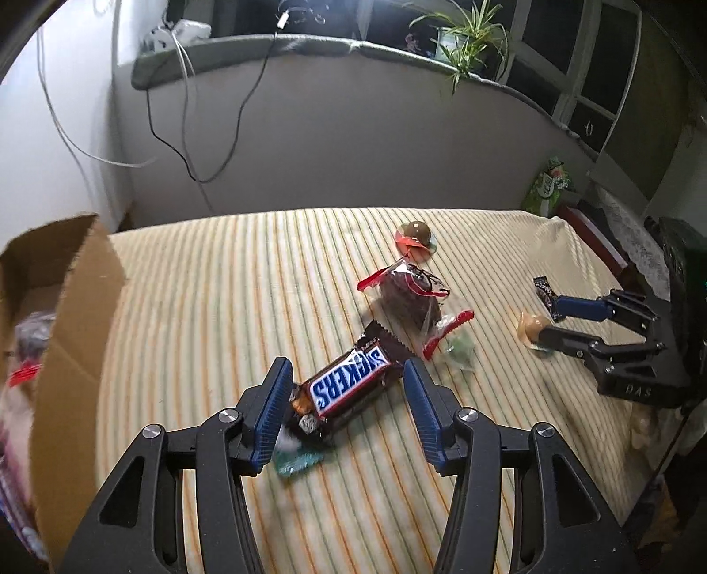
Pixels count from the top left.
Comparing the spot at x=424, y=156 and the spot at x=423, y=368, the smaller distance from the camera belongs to the spot at x=423, y=368.
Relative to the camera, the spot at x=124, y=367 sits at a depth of 0.127 metres.
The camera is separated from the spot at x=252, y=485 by 0.105 metres.
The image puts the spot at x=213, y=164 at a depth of 0.464 metres.
